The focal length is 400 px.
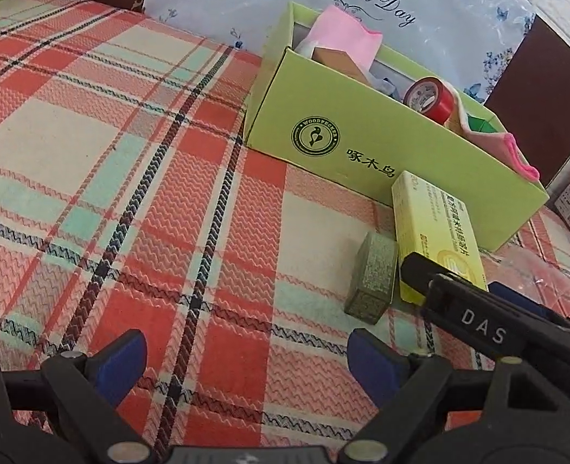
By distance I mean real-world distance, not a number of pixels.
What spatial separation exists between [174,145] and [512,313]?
243 millimetres

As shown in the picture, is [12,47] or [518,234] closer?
[12,47]

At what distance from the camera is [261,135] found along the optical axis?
1.007 ft

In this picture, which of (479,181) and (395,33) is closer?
(479,181)

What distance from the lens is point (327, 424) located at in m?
0.182

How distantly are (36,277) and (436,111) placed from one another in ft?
1.075

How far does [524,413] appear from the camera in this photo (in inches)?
2.55

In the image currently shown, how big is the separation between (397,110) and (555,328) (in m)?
0.192

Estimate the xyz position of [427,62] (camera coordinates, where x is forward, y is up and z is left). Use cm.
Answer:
(49.0, 22.8, -19.7)

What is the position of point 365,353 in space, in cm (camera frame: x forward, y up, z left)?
(12.8, -4.0, -2.7)

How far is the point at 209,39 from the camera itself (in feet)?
1.495

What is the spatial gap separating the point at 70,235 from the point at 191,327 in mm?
81

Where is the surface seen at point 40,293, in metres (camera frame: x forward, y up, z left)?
(0.160, -0.028, 0.112)

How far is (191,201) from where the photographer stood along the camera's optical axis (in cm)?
25.1

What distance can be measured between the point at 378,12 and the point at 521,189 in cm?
28.7

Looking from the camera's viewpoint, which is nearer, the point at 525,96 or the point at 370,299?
the point at 370,299

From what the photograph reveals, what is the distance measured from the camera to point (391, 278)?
0.246 metres

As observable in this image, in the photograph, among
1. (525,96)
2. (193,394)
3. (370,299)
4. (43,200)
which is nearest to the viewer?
(193,394)

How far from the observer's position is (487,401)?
75 millimetres

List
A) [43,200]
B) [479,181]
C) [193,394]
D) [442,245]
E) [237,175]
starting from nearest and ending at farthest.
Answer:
[193,394] < [43,200] < [442,245] < [237,175] < [479,181]

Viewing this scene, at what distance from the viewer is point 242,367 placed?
186mm

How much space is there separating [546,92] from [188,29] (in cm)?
53.7

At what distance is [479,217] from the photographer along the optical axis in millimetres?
352
